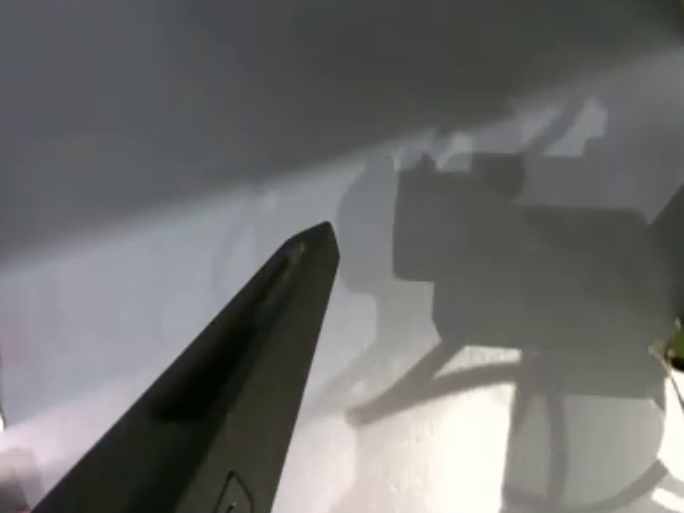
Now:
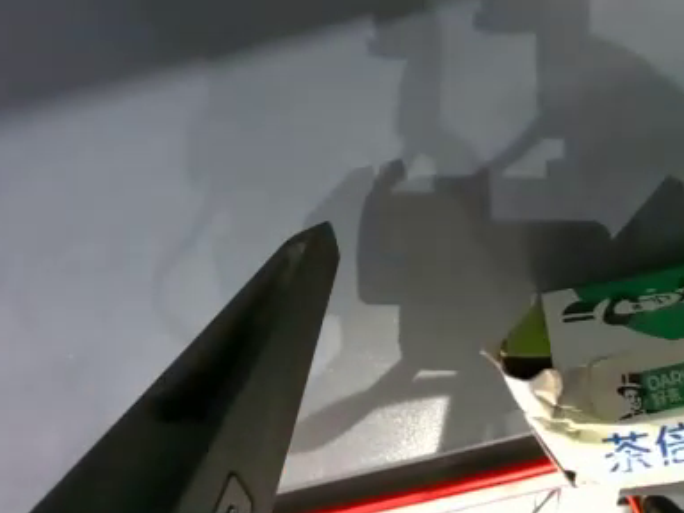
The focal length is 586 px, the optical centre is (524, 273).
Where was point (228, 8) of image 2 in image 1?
[370, 98]
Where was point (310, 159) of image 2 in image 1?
[449, 246]
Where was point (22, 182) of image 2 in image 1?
[181, 265]
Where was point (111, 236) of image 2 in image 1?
hidden
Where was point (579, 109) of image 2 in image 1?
out of view
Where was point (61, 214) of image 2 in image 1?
[216, 295]
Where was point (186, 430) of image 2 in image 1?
on the gripper
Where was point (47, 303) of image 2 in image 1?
hidden
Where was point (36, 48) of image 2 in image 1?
[193, 140]
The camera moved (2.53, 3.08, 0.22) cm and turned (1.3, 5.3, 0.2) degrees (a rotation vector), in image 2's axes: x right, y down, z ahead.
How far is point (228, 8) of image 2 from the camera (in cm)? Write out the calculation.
In image 1: (370, 98)
Lens distortion: small
Without the rotation = (370, 98) rotated by (-1.3, -5.3, -0.2) degrees = (311, 108)
Shift in y = 108 − 8 = 100 px
Pixels from centre = 108 − 273 = -165 px
Depth = (focal length × move down − pixels from centre × move ahead) / shift = (586 × 3.08 − (-165) × 0.22) / 100 = (1804.88 − (-36.3)) / 100 = 1841.18 / 100 = 18.4 cm
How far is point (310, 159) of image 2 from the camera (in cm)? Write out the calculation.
In image 1: (449, 246)
Lens distortion: small
Without the rotation = (449, 246) rotated by (-1.3, -5.3, -0.2) degrees = (393, 259)
Shift in y = 259 − 159 = 100 px
Pixels from centre = 259 − 273 = -14 px
Depth = (focal length × move down − pixels from centre × move ahead) / shift = (586 × 3.08 − (-14) × 0.22) / 100 = (1804.88 − (-3.08)) / 100 = 1807.96 / 100 = 18.1 cm
